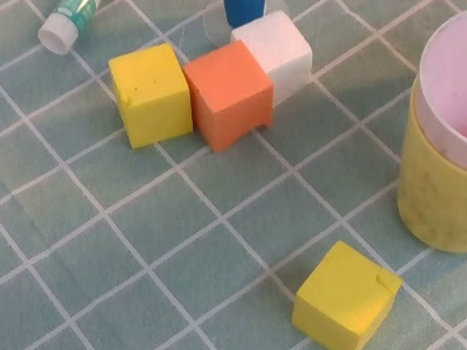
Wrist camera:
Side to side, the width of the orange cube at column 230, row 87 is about 4.3 centimetres.
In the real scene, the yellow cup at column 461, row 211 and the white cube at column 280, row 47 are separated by 14.4 centimetres, point to point.
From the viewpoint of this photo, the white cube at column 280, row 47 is 43.0 centimetres away.
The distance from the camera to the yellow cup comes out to 34.9 centimetres.
